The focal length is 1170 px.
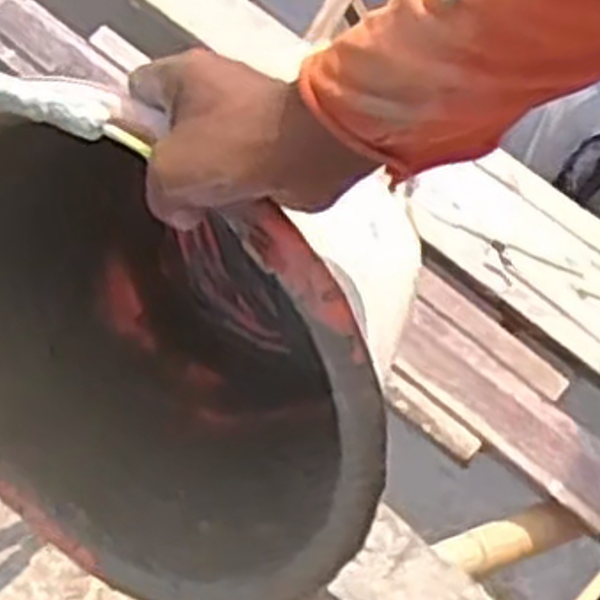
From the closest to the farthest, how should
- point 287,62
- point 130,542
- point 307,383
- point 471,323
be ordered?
1. point 130,542
2. point 307,383
3. point 471,323
4. point 287,62

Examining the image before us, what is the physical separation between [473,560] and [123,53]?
0.900 m

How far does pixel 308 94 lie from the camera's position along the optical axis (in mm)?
479

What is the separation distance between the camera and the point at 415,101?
1.513 feet

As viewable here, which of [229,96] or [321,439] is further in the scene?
[321,439]

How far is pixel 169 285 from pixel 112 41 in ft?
3.440

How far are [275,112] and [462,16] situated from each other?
10.0 centimetres

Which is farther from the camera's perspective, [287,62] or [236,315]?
[287,62]

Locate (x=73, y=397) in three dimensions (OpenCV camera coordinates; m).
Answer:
(-0.134, 0.056, 0.727)

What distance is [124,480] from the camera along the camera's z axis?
0.725 m

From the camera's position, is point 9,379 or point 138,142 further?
point 9,379

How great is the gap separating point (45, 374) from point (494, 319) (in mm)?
919

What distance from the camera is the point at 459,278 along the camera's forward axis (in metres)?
1.561

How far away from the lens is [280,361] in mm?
812

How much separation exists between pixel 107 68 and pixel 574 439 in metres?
0.874

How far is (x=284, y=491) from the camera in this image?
713 millimetres

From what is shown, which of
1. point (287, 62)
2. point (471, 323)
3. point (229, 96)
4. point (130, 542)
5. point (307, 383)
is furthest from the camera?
point (287, 62)

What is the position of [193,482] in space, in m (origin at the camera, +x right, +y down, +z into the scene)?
(-0.063, 0.108, 0.733)

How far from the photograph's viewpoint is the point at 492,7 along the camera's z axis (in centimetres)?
41.8

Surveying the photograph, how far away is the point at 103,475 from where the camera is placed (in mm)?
722

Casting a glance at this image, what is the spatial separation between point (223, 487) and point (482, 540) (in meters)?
0.813

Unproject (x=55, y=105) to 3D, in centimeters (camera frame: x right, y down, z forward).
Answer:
(-11.5, -9.2, 55.7)

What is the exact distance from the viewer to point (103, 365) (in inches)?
29.25
